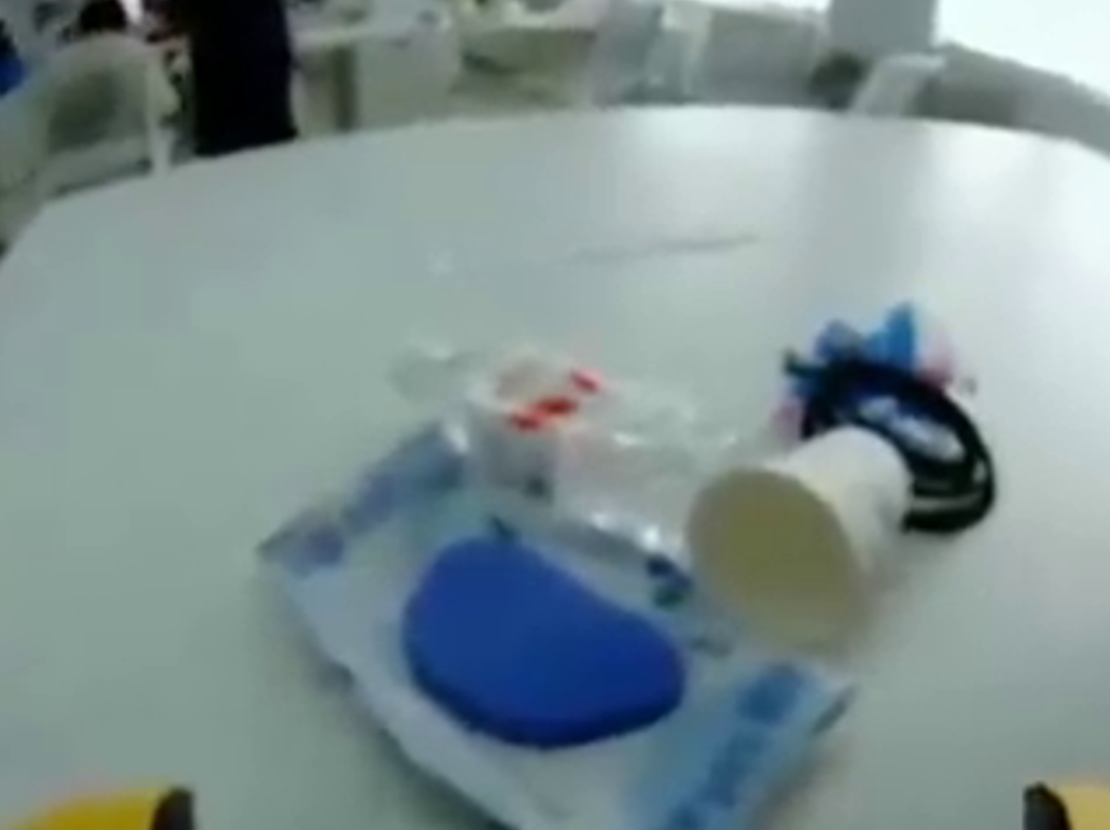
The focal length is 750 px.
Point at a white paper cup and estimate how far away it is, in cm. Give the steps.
Pixel: (789, 534)
Endpoints: (704, 489), (880, 560)
Size in pixels = sqrt((880 - 704)^2 + (560 - 489)^2) = 190 px
Actual size: about 6.6 cm
Depth = focal length * actual size / size in pixels = 750 * 6.6 / 190 = 26.1 cm
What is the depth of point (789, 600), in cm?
25.8
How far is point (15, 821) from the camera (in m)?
0.181
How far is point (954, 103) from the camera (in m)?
2.344
